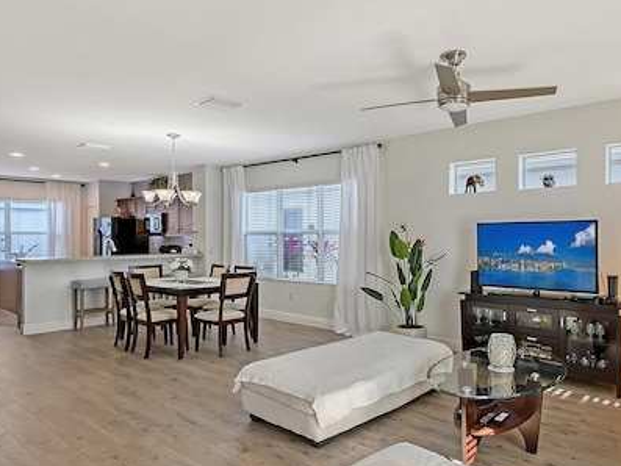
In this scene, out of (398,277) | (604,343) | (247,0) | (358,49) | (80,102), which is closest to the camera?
(247,0)

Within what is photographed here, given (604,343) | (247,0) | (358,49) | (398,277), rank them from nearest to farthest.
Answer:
(247,0), (358,49), (604,343), (398,277)

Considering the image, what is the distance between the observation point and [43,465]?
9.58 feet

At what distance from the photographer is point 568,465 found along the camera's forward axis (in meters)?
2.56

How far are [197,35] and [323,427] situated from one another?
254 centimetres

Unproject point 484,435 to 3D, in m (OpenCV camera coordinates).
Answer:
(1.00, 1.16, 2.58)

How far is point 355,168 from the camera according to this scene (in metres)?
6.36

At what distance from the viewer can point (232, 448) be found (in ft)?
9.95

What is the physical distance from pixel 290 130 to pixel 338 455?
147 inches

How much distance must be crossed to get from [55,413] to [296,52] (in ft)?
10.5

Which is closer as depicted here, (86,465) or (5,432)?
(86,465)

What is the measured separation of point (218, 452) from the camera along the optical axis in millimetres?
2975

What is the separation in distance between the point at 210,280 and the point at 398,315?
2533 millimetres

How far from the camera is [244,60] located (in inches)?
134

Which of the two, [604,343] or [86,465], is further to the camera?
[604,343]

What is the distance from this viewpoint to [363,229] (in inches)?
247

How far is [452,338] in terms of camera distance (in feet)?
17.6

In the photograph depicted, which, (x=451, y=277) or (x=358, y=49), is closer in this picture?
(x=358, y=49)

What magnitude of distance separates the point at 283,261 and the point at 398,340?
13.0 ft

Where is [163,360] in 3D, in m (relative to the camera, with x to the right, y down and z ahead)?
(-1.54, 1.37, 5.25)

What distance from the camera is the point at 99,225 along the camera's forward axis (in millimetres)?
10751

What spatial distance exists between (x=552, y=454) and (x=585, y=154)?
2849 millimetres

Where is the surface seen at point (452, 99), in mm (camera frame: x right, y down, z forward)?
(923, -857, 2962)
